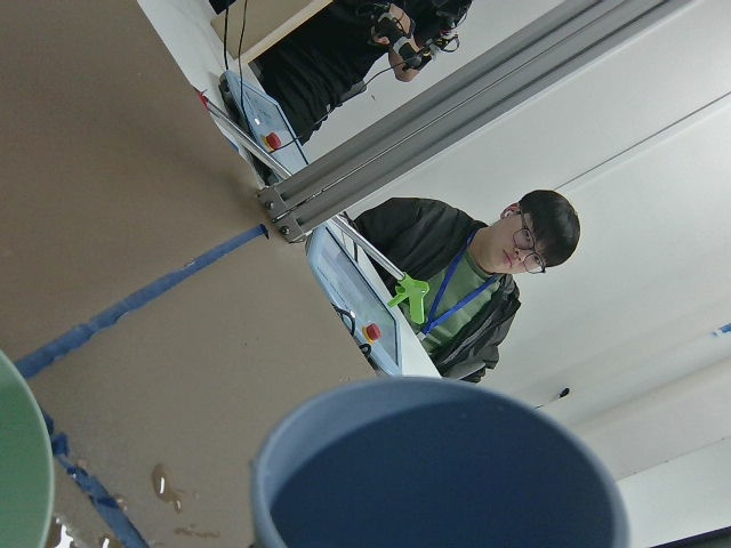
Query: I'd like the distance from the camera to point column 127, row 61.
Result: 482 mm.
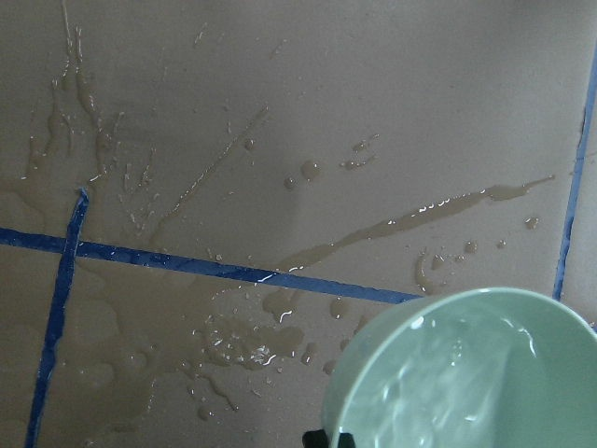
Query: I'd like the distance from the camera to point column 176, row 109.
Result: 288 mm.
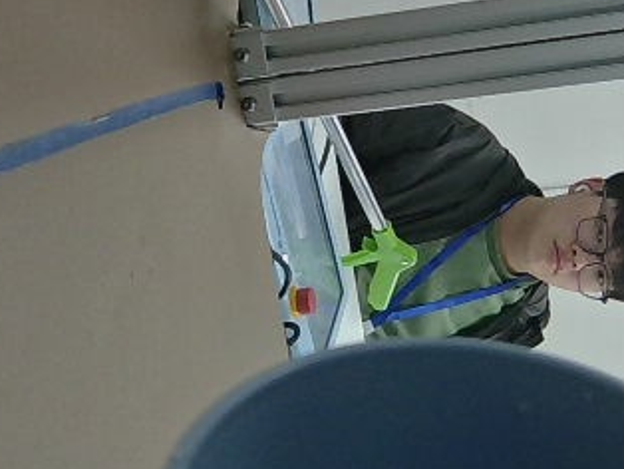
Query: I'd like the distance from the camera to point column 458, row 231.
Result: 1438 mm.
